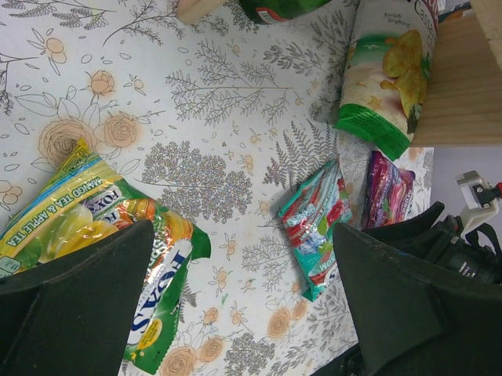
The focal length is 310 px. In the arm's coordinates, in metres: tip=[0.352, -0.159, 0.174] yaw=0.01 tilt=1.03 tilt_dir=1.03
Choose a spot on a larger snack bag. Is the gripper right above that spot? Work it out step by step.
Larger snack bag: pixel (387, 70)
Where the gripper would land: (140, 206)
Error right in the picture ≈ 0.302 m
Error up in the picture ≈ 0.158 m
Picture right, in the arm's axes = (cos(yaw), sin(yaw)) = (cos(0.01), sin(0.01)) = (1.000, 0.010)
Picture up, in the arm's axes = (-sin(yaw), cos(yaw)) = (-0.010, 1.000)
Move = error right × picture right + error up × picture up = 0.302 × (1.000, 0.010) + 0.158 × (-0.010, 1.000) = (0.300, 0.161) m
Target = tip + move = (0.352, -0.159) + (0.300, 0.161) = (0.652, 0.002) m
Distance to move = √(0.300² + 0.161²) = 0.340 m
Lined up (within 0.02 m)? 0.340 ≥ 0.02, so no
